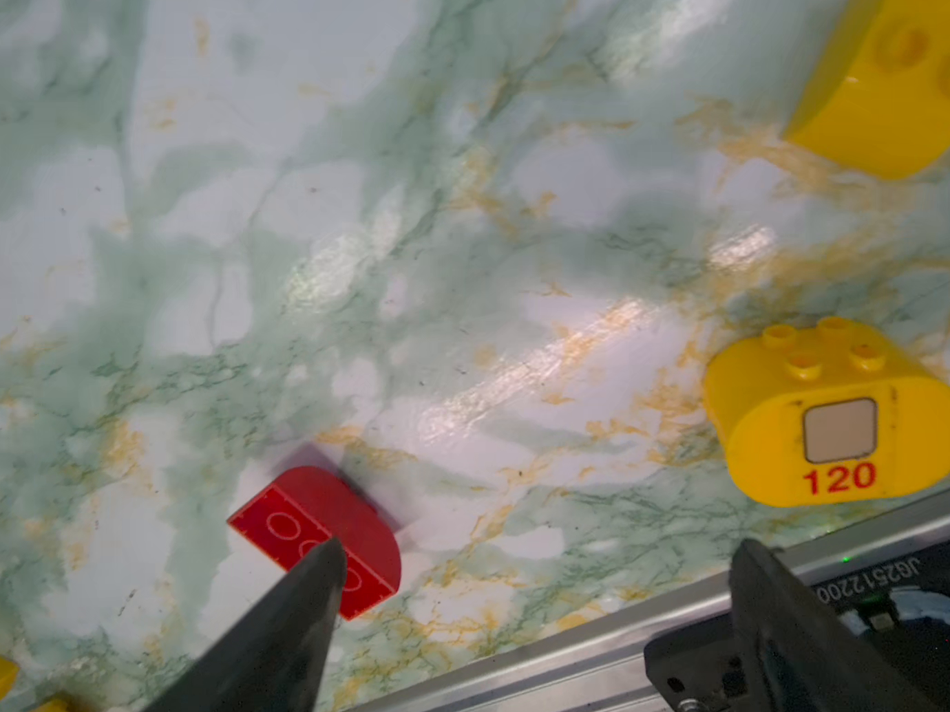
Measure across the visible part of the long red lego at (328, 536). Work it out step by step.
Physical size ≈ 6.2 cm
Edge pixels: (267, 486), (395, 591)
Size in the image = √((395 - 267)² + (591 - 486)²) = 166 px
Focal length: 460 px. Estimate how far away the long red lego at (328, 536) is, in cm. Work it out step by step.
Depth = focal length × physical size / size in the image = 460 × 6.2 / 166 = 17.2 cm
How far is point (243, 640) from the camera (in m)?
0.065
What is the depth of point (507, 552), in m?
0.199
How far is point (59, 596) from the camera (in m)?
0.242
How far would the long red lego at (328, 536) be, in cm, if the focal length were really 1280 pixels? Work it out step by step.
Depth = focal length × physical size / size in the image = 1280 × 6.2 / 166 = 47.8 cm
